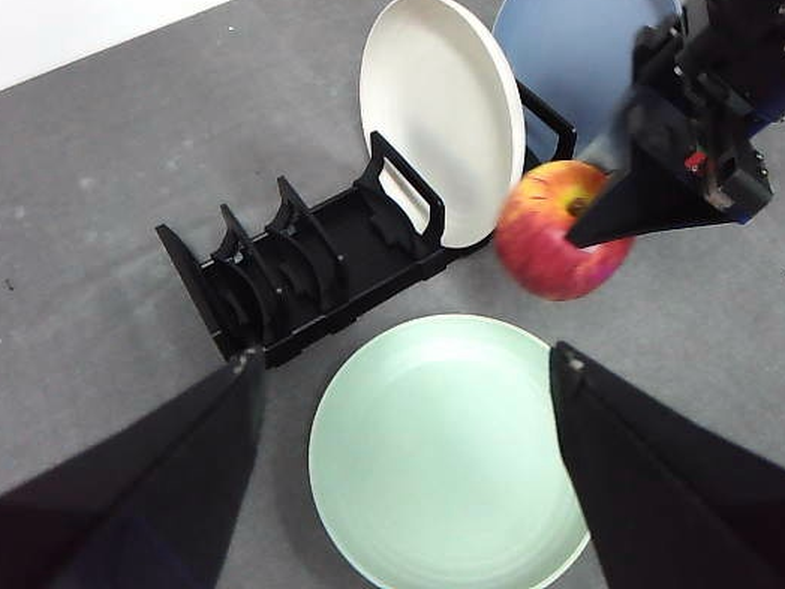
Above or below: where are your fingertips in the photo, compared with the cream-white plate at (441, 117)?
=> below
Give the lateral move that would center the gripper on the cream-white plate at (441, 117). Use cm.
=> 2.7 right
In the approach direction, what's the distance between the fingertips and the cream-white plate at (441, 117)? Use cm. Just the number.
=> 43.7
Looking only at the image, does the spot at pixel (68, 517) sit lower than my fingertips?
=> yes
